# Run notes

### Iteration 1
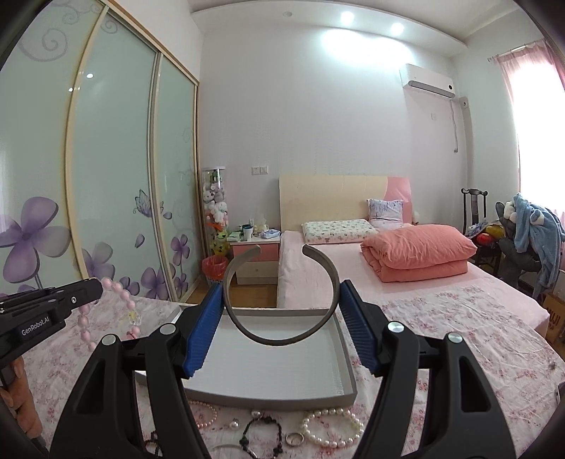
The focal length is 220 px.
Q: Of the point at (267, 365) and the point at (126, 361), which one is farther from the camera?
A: The point at (267, 365).
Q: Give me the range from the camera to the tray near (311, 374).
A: 10.8in.
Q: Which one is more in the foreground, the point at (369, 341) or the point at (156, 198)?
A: The point at (369, 341).

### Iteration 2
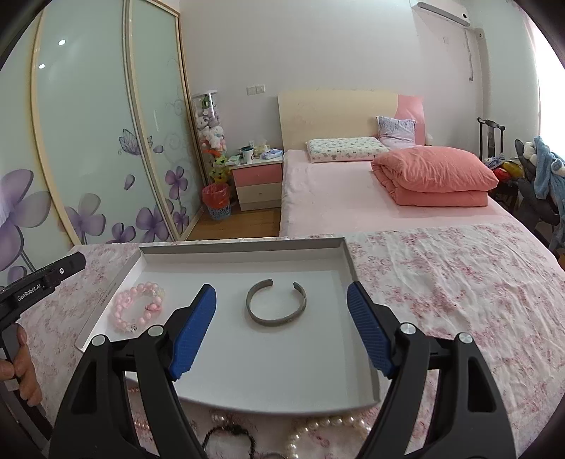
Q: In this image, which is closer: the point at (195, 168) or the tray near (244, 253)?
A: The tray near (244, 253).
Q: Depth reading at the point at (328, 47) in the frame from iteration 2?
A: 58.8in.
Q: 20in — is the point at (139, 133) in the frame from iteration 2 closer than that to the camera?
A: No.
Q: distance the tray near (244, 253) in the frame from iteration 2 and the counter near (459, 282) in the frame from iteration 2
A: 12.0in.
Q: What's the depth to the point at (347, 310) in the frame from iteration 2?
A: 8.6in.
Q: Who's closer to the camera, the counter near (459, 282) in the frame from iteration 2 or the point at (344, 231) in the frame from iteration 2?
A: The counter near (459, 282) in the frame from iteration 2.
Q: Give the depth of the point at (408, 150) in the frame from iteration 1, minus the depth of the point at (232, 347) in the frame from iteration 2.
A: 76.5in.
